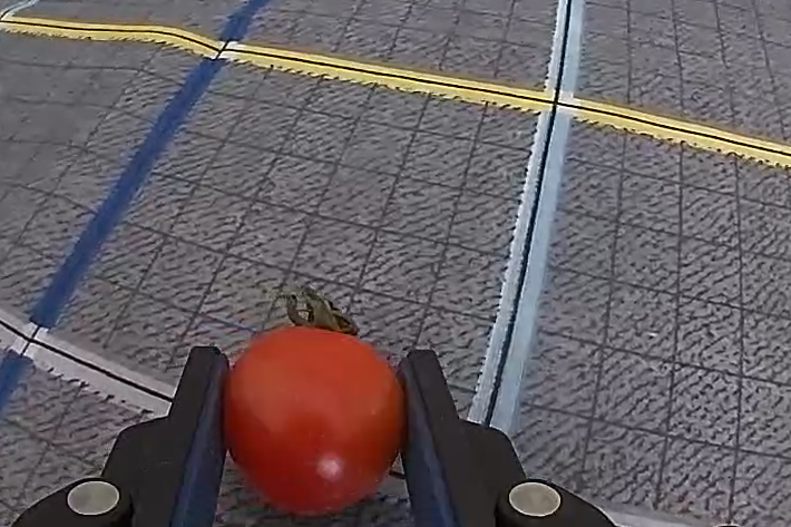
depth reading for the woven grey checked cloth seen at column 642, row 215 ... 15.2 centimetres
the round red tomato seen at column 313, row 421_width ... 3.1 centimetres
